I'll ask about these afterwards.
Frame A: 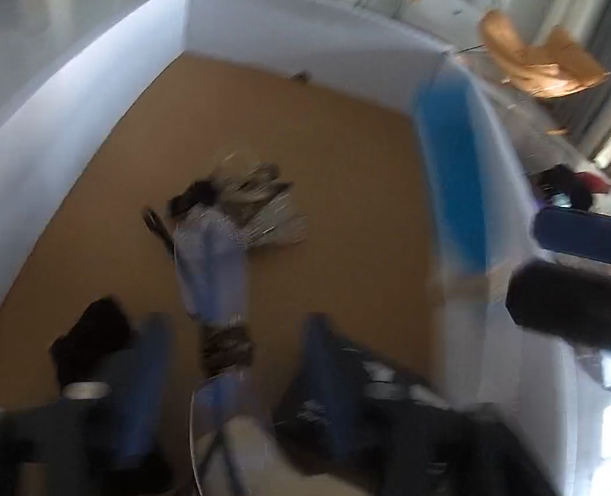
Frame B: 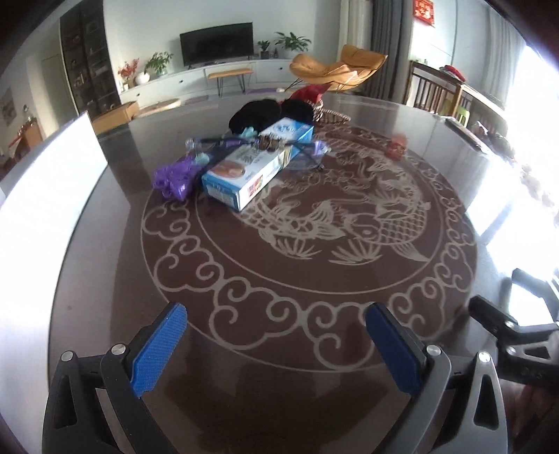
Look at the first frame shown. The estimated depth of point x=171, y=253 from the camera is 21.9 cm.
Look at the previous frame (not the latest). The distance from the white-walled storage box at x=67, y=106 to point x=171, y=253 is 13.0 cm.
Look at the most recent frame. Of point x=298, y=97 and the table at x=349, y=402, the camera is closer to the table at x=349, y=402.
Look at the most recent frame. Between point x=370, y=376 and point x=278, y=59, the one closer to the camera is point x=370, y=376.
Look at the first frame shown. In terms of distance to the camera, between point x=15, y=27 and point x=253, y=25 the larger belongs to point x=15, y=27.
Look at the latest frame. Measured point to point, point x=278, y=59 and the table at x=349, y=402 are 291.7 cm apart.
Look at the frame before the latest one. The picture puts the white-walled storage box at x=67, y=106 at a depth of 19.4 cm.
